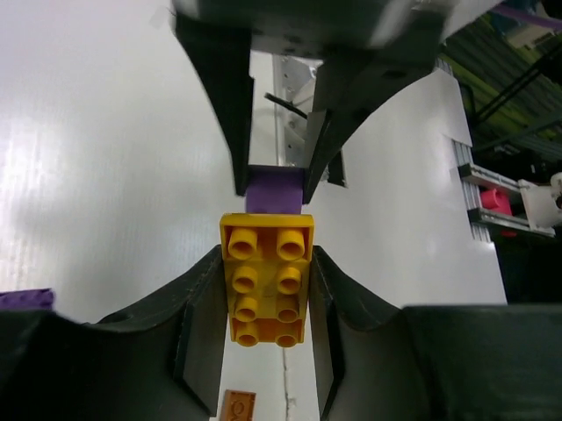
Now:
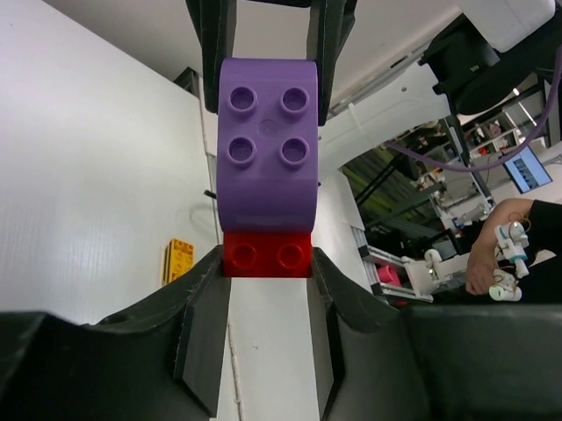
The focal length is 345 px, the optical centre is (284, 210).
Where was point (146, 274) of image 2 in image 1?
[192, 178]
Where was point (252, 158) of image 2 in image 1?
moved
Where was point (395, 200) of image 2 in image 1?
[535, 114]
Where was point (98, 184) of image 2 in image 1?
[146, 85]
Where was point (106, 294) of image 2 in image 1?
[150, 195]
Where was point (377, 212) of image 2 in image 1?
[506, 129]
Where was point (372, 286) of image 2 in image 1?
[469, 211]
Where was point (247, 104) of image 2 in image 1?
moved
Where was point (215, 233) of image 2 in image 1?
[274, 141]
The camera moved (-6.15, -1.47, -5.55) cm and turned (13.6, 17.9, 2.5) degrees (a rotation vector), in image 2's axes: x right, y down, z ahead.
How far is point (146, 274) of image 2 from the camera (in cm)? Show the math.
In image 1: (192, 178)
Lens distortion: small
Corrected for the turn = (192, 178) rotated by (-13.6, -17.9, -2.5) degrees = (60, 270)
Shift in x = 60 − 146 = -86 px
Pixels from centre = 60 − 284 = -224 px
Depth = (focal length × move right − pixels from centre × move ahead) / shift = (345 × (-6.15) − (-224) × (-5.55)) / (-86) = (-2121.75 − 1243.2) / (-86) = -3364.95 / (-86) = 39.1 cm
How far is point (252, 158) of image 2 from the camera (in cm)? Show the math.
In image 1: it moved, so can't triangulate
Estimated depth ≈ 10.8 cm
